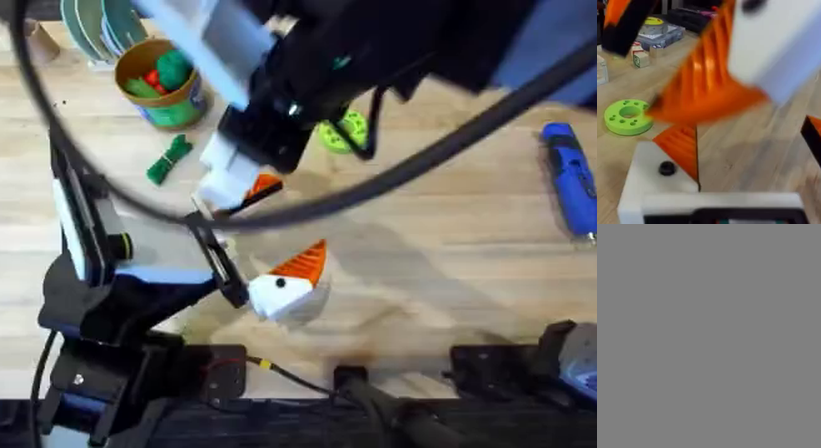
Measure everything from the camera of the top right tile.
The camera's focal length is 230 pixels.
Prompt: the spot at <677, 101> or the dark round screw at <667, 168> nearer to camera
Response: The spot at <677, 101>.

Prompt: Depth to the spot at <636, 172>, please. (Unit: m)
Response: 0.126 metres.

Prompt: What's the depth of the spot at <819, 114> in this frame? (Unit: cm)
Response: 53.5 centimetres.

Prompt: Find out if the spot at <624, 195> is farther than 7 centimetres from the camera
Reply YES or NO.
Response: YES.

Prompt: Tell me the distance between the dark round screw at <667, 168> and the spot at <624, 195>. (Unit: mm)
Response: 25 millimetres.

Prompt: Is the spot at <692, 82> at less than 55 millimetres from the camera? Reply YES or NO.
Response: NO.

